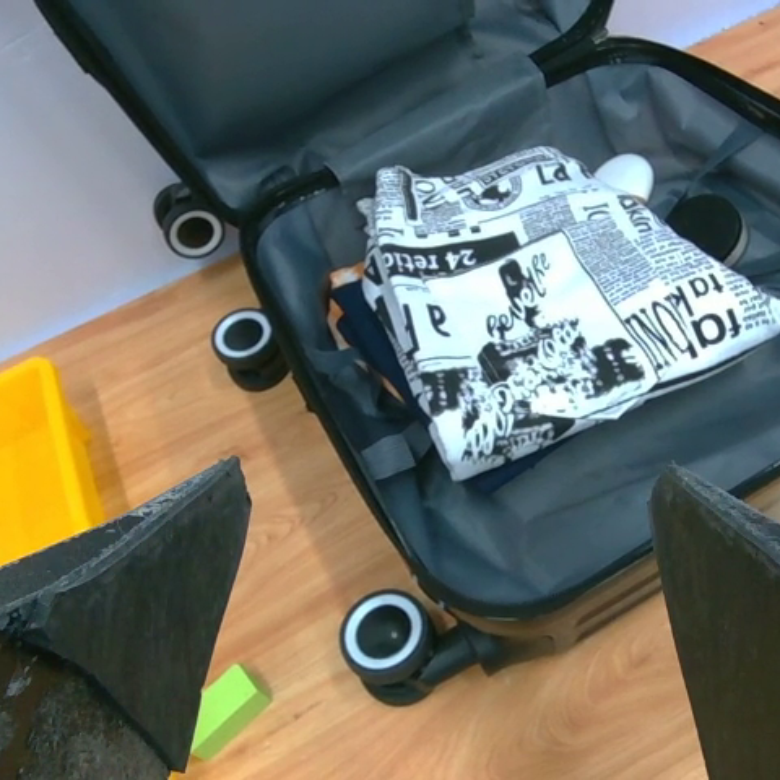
distance, fingertips to the folded newspaper-print garment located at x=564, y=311 (mm) ... 330
the small green block depth from viewpoint (mm) ... 415
lateral correction for the small green block (mm) ... 132 left
gripper advance to level with the wheel (mm) ... 65
lateral correction for the wheel ... left
